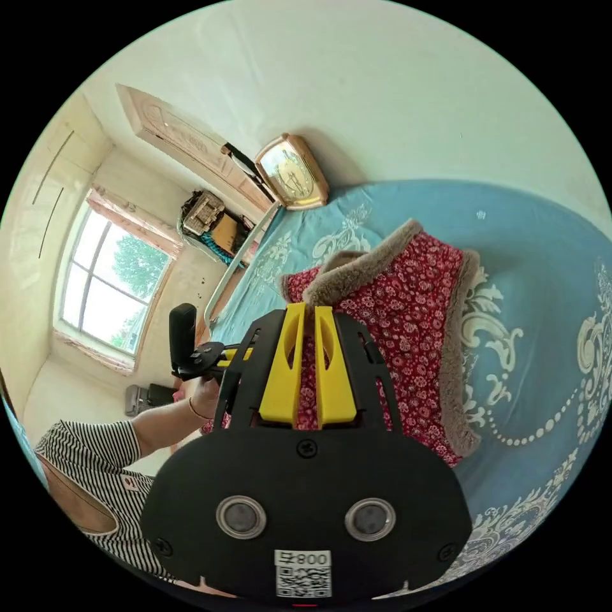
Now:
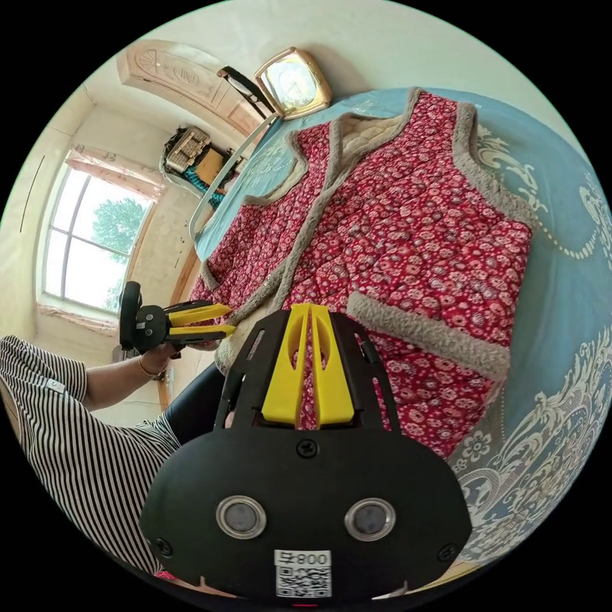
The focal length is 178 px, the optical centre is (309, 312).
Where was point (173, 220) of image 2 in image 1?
[191, 277]
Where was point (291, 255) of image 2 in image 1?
hidden
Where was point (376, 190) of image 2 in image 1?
hidden
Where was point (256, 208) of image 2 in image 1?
hidden
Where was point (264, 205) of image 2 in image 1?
hidden
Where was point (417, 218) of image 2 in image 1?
hidden
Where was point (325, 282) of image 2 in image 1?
hidden
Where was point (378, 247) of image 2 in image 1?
hidden
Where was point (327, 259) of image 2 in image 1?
hidden
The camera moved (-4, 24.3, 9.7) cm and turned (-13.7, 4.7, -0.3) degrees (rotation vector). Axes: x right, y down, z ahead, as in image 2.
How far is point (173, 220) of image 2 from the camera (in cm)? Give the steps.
In image 1: (191, 277)
Lens distortion: too large to triangulate
Depth by eye ~ 193.6 cm
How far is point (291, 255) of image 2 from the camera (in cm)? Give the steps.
In image 1: hidden, so can't triangulate
Depth by eye ~ 25.1 cm
